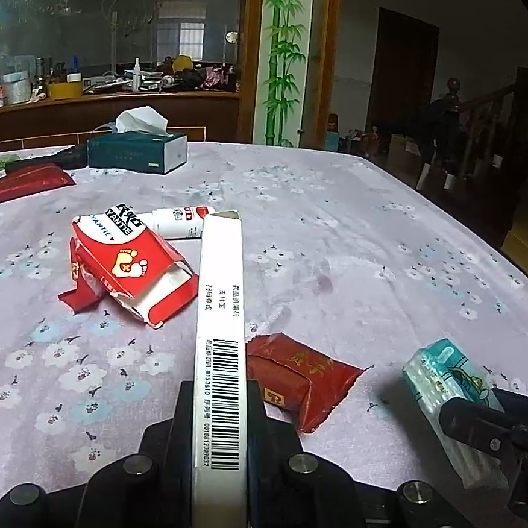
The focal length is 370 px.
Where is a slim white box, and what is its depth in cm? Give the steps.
Position in the image: (220, 347)
Opposite edges: (193, 391), (246, 391)
Size in the image = 246 - 193 = 53 px
True size ≈ 1.4 cm
Depth = focal length × true size / size in the image = 370 × 1.4 / 53 = 9.8 cm
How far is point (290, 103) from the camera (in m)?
1.19
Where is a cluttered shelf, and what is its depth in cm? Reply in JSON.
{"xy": [102, 88], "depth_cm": 99.3}
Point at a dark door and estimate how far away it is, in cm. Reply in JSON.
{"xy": [404, 70], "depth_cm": 377.0}
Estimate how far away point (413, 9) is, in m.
3.27
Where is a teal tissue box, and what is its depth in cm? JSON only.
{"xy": [138, 148], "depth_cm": 52.8}
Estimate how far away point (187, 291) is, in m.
0.26
